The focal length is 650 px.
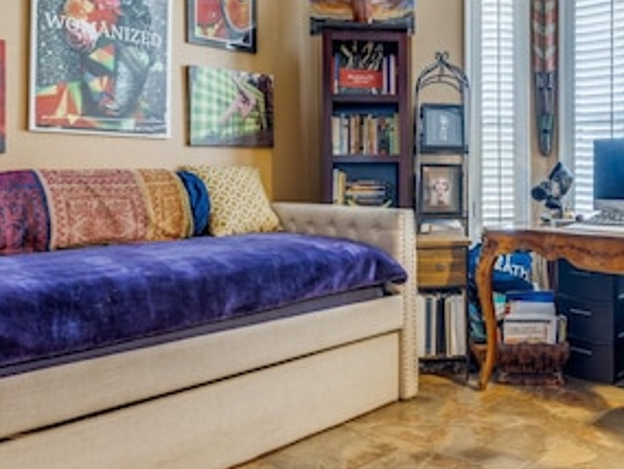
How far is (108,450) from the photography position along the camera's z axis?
218 centimetres

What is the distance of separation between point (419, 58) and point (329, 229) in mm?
1401

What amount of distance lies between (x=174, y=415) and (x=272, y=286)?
0.54 m

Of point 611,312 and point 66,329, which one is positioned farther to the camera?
point 611,312

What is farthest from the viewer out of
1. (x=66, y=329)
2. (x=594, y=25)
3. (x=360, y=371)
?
(x=594, y=25)

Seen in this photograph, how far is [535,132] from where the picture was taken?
3.87 metres

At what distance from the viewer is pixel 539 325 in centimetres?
310

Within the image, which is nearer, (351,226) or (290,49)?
(351,226)

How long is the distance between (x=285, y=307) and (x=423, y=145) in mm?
1617

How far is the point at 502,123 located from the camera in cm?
393

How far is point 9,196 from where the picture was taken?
2846mm

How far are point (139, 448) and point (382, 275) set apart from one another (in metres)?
1.16

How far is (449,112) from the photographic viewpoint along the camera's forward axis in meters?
3.80

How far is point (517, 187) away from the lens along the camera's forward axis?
3932mm

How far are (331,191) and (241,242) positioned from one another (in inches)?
35.7

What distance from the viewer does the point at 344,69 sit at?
12.3 ft

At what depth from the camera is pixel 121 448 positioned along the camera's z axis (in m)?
2.21

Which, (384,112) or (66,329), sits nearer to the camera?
(66,329)

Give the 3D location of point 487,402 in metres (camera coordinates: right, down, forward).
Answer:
(0.80, 0.75, 2.92)

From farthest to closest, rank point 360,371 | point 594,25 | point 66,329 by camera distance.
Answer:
point 594,25
point 360,371
point 66,329

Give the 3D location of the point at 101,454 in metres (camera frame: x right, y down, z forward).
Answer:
(-0.60, 0.64, 2.17)

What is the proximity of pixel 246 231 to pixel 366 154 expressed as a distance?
866mm

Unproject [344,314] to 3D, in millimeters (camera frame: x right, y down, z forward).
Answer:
(154, 324, 2777)
